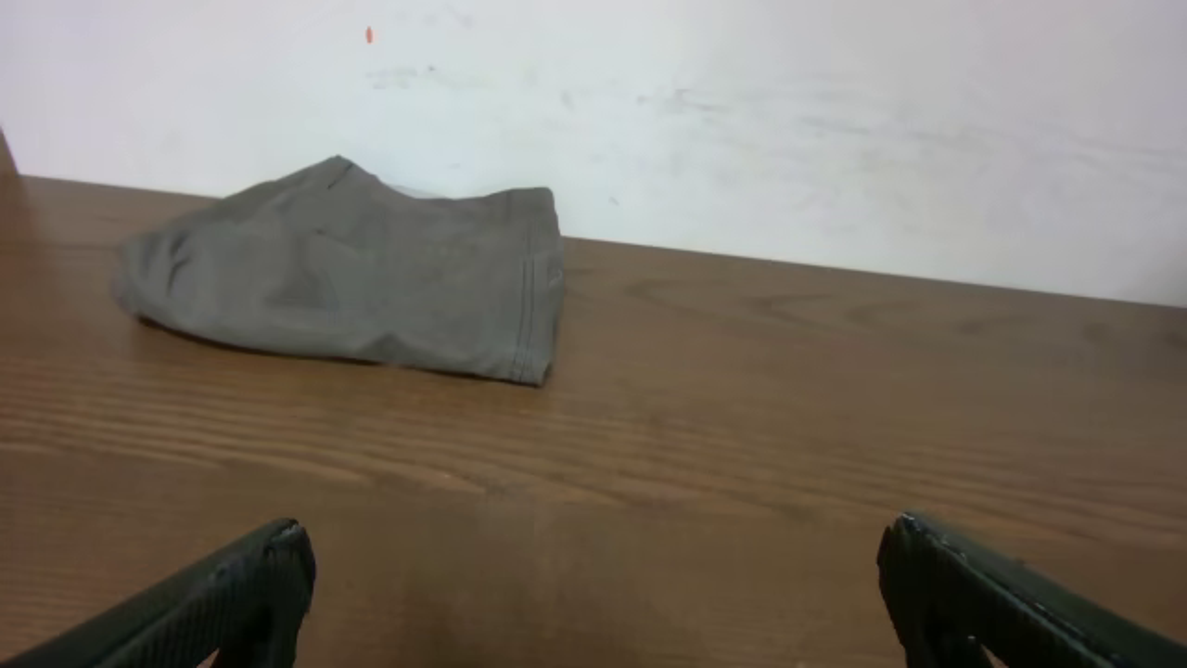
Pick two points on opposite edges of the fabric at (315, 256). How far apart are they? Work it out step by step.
Physical size ≈ 28.5 cm
Opposite edges: (144, 235), (563, 287)
Size in the image = √((563 - 144)² + (287 - 235)²) = 422 px
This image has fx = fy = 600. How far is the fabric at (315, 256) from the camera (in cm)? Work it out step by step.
Depth = focal length × physical size / size in the image = 600 × 28.5 / 422 = 40.5 cm
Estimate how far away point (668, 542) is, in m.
0.30
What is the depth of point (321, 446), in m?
0.33
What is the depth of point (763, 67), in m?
0.52
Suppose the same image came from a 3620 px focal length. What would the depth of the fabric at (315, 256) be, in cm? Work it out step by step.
Depth = focal length × physical size / size in the image = 3620 × 28.5 / 422 = 244.5 cm
